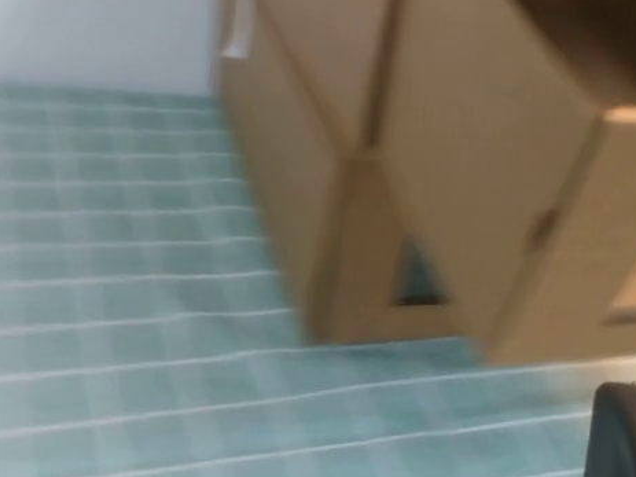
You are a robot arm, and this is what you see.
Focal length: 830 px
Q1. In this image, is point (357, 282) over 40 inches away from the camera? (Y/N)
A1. N

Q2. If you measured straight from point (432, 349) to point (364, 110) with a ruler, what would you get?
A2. 7.2 inches

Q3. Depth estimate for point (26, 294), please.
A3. That's 20.4 inches.

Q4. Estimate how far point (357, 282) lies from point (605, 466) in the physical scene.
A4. ~15.2 inches

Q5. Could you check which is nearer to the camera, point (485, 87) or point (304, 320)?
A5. The nearer one is point (485, 87).

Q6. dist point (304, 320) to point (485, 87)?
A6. I'd say 9.4 inches.

